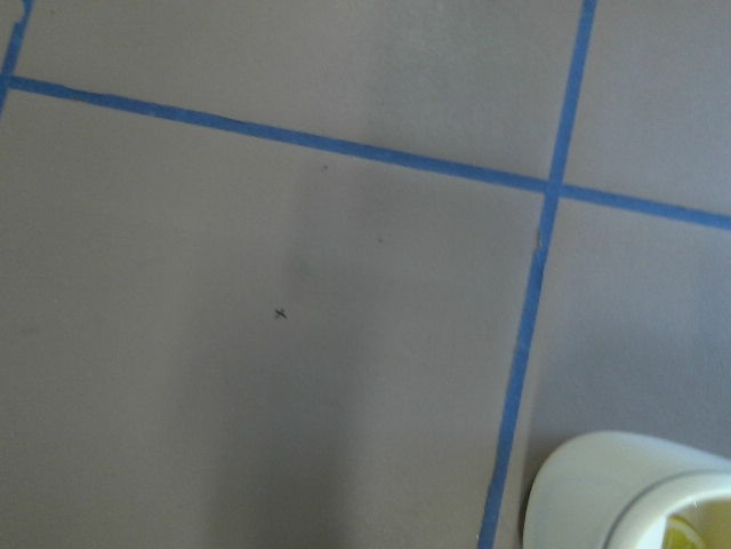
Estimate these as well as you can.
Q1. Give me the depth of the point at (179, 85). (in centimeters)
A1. Maybe 38.2 cm.

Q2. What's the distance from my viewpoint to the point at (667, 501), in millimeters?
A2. I'd estimate 223 mm.

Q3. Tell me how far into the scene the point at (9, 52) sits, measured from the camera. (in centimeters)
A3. It's about 38.6 cm away.

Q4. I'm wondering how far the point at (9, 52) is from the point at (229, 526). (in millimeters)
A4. Estimated: 375 mm.

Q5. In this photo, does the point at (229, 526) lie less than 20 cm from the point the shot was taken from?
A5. No.

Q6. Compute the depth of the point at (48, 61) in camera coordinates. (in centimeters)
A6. Its depth is about 38.5 cm.

